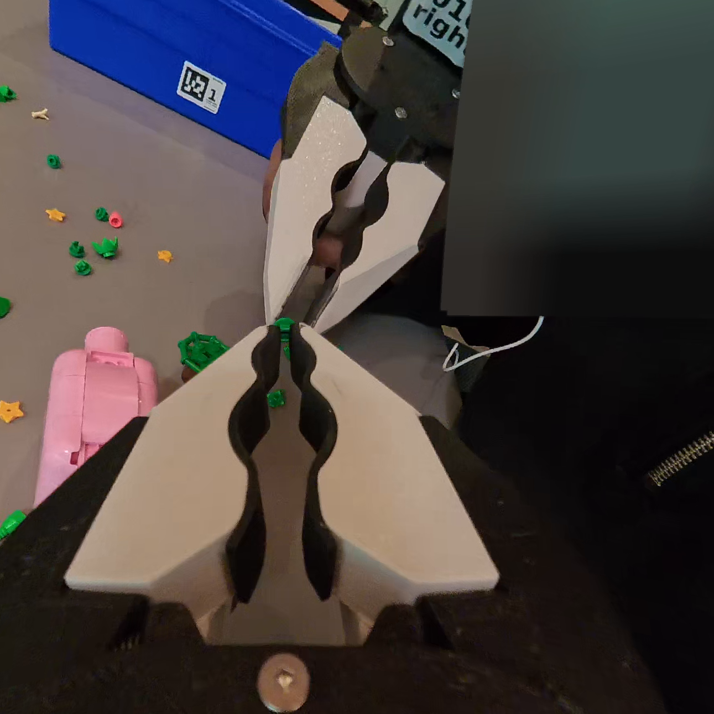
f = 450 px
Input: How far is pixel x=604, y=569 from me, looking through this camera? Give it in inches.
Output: Looking through the camera, pixel x=604, y=569 is about 8.5 in away.
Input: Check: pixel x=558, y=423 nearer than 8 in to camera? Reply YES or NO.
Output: NO
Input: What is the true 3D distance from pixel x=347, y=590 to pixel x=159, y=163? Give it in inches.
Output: The Euclidean distance from pixel x=347, y=590 to pixel x=159, y=163 measures 14.7 in.
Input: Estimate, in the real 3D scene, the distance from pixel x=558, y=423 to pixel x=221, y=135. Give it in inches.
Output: Straight-line distance, pixel x=558, y=423 to pixel x=221, y=135: 16.1 in.
